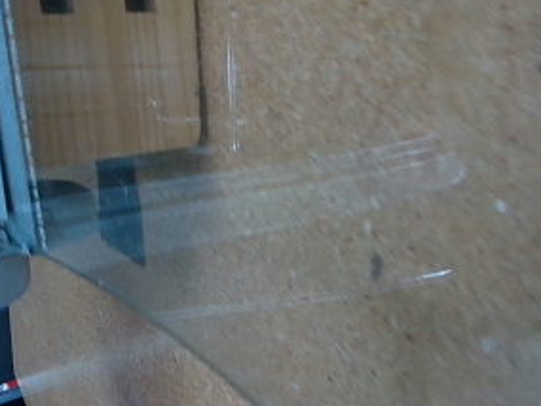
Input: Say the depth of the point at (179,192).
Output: Around 231 mm
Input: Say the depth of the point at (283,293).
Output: Around 186 mm
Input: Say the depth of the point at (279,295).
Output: Around 188 mm
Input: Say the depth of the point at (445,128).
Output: Around 121 mm
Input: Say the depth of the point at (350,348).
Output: Around 163 mm
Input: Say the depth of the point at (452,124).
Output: Around 120 mm
